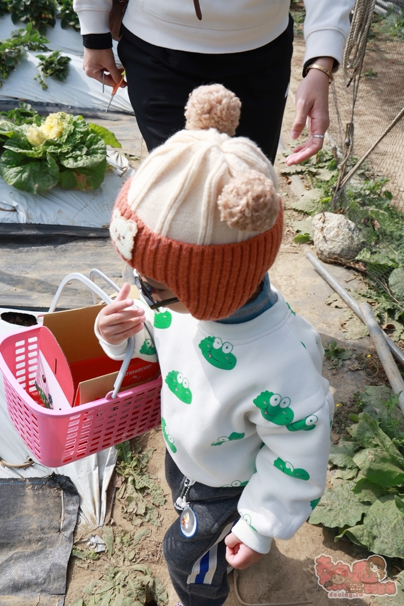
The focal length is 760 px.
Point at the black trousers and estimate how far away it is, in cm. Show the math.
Location: (198, 69)
Opposite edges: (128, 82), (286, 89)
Size in the image = √((286 − 128)² + (89 − 82)²) = 158 px
Actual size ≈ 28.2 cm
Depth = focal length × actual size ÷ size in the image = 760 × 28.2 ÷ 158 = 135.6 cm
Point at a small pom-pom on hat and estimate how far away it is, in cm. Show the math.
Location: (249, 202)
Opposite edges: (248, 170), (251, 231)
Size in the image = √((251 − 248)² + (231 − 170)²) = 61 px
Actual size ≈ 7.6 cm
Depth = focal length × actual size ÷ size in the image = 760 × 7.6 ÷ 61 = 94.7 cm
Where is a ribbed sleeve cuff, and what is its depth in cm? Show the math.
Location: (324, 46)
Opposite edges: (305, 52), (344, 40)
Size in the image = √((344 − 305)² + (52 − 40)²) = 41 px
Actual size ≈ 7.1 cm
Depth = focal length × actual size ÷ size in the image = 760 × 7.1 ÷ 41 = 131.6 cm
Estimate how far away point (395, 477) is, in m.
1.552
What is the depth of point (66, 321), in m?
1.334
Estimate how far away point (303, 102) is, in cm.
131.3
